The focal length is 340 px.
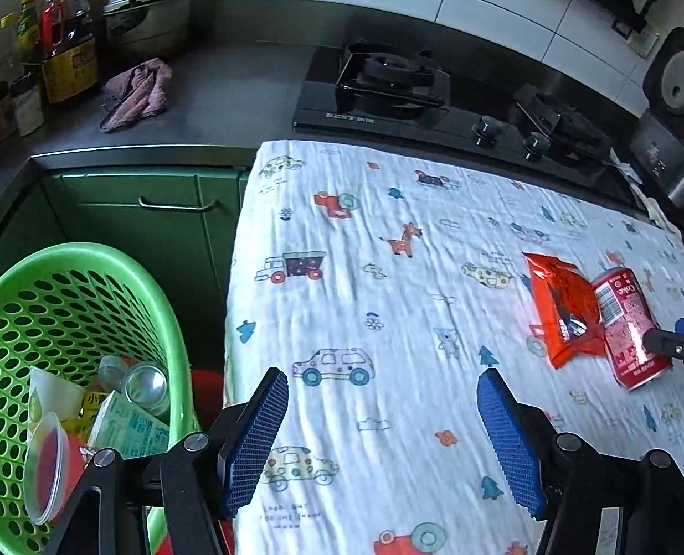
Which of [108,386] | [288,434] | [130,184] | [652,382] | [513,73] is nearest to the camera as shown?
[288,434]

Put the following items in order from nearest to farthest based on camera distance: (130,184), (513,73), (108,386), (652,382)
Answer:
(652,382)
(108,386)
(130,184)
(513,73)

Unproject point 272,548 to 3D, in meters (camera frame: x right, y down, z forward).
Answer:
(-0.045, 0.153, 0.147)

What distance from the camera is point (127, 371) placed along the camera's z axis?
11.87 inches

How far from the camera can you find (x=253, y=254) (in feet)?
0.905

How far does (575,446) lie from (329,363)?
0.176 m

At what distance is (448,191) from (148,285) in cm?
31.6

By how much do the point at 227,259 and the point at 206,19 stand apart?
0.621 m

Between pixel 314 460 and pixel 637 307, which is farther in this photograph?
pixel 637 307

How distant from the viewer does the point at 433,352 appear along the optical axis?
0.786ft

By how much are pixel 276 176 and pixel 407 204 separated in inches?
5.40

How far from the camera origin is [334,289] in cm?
26.2

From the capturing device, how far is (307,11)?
0.628m

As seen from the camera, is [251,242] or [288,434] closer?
[288,434]

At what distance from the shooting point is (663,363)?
0.616 ft

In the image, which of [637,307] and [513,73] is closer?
[637,307]

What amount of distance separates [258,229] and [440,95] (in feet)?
1.464

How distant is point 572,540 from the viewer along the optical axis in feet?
0.123

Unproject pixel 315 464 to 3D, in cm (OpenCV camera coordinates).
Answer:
(-1.8, 11.1, 18.2)

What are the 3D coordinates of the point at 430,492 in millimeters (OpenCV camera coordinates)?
(51, 134, 177)

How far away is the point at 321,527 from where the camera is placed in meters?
0.158

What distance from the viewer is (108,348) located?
0.323 m
